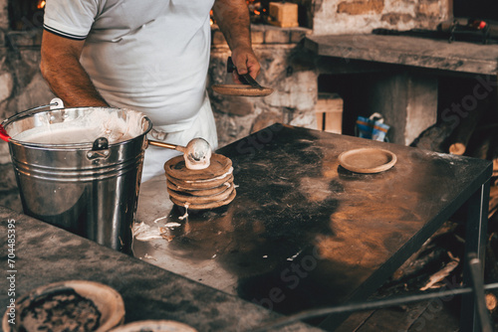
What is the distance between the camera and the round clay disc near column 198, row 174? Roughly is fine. 1.8m
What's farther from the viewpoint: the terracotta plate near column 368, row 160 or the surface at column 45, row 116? the terracotta plate near column 368, row 160
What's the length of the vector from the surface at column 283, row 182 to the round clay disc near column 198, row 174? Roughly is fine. 0.3m
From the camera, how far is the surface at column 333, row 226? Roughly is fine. 1.8m
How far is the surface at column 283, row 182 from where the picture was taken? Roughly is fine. 2.0m
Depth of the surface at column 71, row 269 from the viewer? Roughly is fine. 1.4m
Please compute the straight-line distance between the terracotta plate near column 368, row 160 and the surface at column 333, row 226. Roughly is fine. 0.4m
